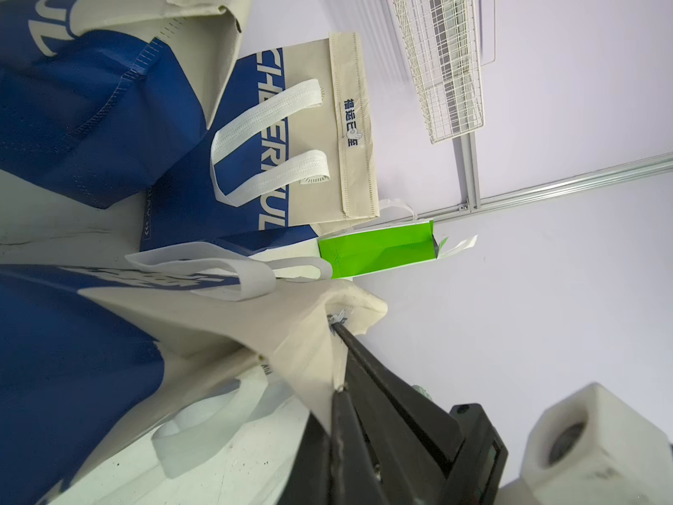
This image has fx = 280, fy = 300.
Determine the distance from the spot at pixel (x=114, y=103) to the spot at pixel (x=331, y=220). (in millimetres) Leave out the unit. 186
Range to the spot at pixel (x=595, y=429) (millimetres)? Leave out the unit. 77
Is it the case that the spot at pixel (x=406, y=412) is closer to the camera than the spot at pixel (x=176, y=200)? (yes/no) Yes
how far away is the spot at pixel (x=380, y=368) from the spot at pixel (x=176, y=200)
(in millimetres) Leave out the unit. 275
